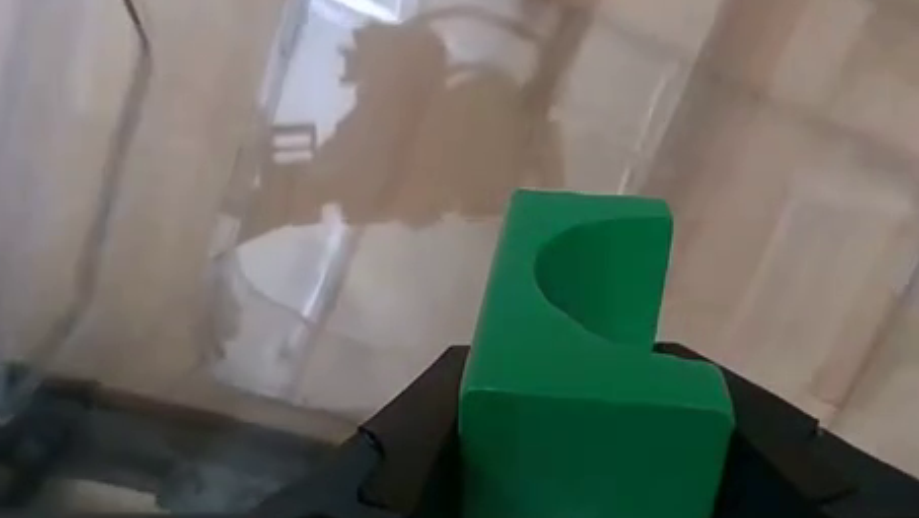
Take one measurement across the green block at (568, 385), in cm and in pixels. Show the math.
Actual span ≈ 3.0 cm
Opposite edges: (465, 373), (729, 404)
Apparent span = √((729 − 465)² + (404 − 373)²) = 266 px
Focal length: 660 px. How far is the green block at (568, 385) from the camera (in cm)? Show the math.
Depth = focal length × actual span ÷ apparent span = 660 × 3.0 ÷ 266 = 7.4 cm
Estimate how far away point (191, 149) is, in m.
0.19
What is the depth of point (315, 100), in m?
0.19
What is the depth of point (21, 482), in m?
0.19
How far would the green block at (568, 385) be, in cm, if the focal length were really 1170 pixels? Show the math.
Depth = focal length × actual span ÷ apparent span = 1170 × 3.0 ÷ 266 = 13.2 cm
